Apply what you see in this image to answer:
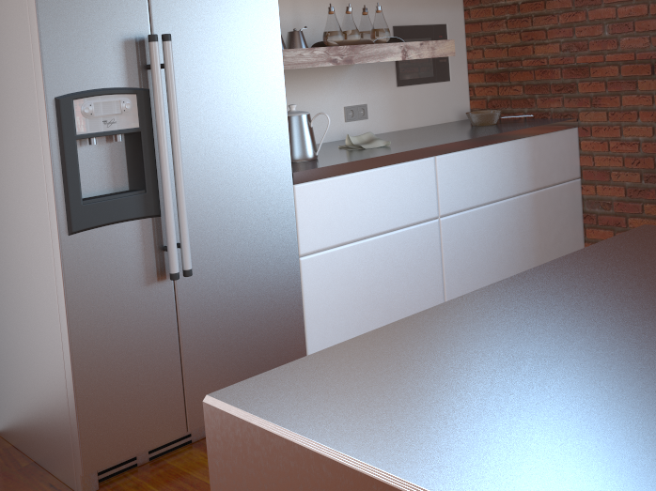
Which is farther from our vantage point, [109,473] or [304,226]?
[304,226]

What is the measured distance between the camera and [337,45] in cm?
355

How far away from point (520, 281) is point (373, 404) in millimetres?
487

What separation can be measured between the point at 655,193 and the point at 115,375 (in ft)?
9.18

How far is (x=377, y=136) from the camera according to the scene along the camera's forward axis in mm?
4218

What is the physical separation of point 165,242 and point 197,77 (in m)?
0.56

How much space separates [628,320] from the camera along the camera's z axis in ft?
3.58

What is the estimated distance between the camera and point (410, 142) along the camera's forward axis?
382cm

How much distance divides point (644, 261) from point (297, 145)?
2151 mm

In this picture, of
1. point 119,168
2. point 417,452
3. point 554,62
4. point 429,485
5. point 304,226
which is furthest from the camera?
point 554,62

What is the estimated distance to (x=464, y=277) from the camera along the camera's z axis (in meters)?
3.83

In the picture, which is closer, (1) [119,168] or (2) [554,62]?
(1) [119,168]

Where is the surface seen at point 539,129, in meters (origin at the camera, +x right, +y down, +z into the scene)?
(1.07, -0.58, 4.12)

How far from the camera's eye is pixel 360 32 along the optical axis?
3.77 meters

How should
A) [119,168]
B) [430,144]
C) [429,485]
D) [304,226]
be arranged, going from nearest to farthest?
[429,485], [119,168], [304,226], [430,144]

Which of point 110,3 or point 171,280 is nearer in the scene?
point 110,3

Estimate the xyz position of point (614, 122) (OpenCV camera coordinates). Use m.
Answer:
(1.48, -0.63, 4.21)

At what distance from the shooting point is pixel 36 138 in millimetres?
2493

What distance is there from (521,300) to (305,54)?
2.11 meters

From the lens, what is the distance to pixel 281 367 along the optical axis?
103cm

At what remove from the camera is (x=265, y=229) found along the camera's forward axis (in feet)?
9.88

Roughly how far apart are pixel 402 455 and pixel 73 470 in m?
2.15

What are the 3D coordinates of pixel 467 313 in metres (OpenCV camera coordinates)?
(0.19, 0.09, 1.18)
